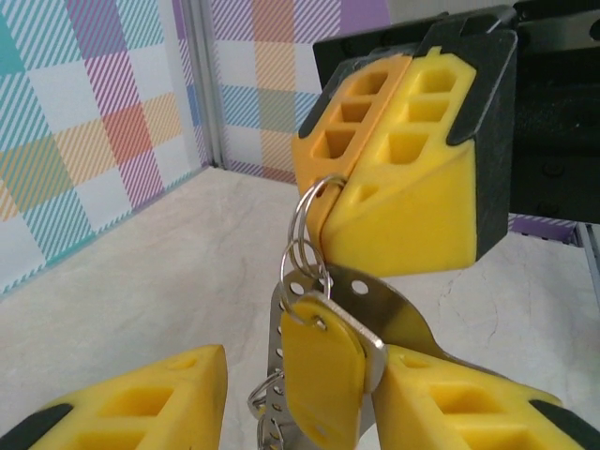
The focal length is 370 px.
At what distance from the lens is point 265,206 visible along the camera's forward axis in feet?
2.220

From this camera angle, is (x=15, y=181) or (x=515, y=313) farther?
(x=15, y=181)

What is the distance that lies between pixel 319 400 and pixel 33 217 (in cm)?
60.2

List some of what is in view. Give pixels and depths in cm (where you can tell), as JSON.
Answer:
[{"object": "curved silver perforated band", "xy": [404, 313]}, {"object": "key", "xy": [323, 374], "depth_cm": 8.6}]

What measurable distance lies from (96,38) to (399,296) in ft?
2.183

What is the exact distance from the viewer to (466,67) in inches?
3.64

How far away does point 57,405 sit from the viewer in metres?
0.064

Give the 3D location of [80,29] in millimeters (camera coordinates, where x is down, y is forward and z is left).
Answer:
(-295, 545, 321)

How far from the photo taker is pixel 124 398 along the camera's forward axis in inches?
2.74

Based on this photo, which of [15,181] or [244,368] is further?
[15,181]

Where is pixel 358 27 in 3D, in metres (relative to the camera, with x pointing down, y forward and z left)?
(-0.337, 0.621, -0.109)

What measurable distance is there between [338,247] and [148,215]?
0.642m

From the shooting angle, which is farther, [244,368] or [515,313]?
[515,313]

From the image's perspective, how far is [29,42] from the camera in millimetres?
489

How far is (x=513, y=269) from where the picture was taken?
520 millimetres

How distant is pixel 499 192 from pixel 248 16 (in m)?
0.725

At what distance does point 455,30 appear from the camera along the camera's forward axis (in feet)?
0.342

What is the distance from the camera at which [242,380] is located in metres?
0.384
